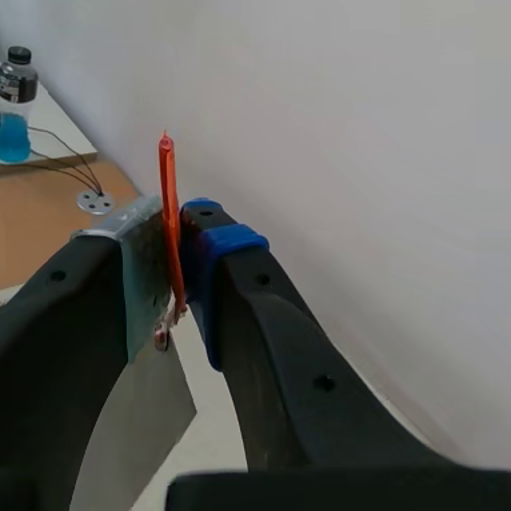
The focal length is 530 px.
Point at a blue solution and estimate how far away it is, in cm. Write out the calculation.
Position in the image: (12, 148)
Endpoints: (12, 114), (12, 162)
Span in pixels = 162 - 114 = 48 px
Actual span ≈ 9.3 cm
Depth = focal length · actual span / span in pixels = 530 · 9.3 / 48 = 102.7 cm
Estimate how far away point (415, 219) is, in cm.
64.4
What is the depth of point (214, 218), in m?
0.12
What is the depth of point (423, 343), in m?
0.67
